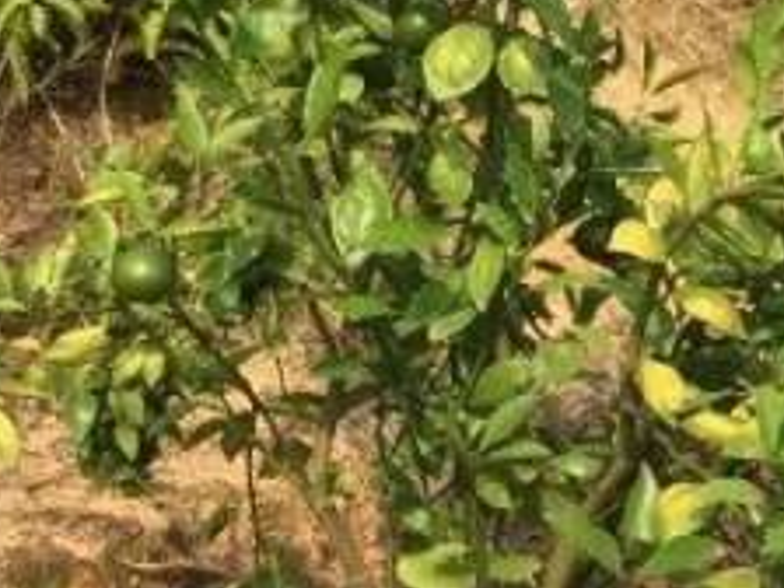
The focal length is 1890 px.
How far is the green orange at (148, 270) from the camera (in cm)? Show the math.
Endpoints: (109, 274), (179, 274)
True size ≈ 7.4 cm
Size in pixels = 179 - 109 = 70 px
Depth = focal length * true size / size in pixels = 1890 * 7.4 / 70 = 199.8 cm
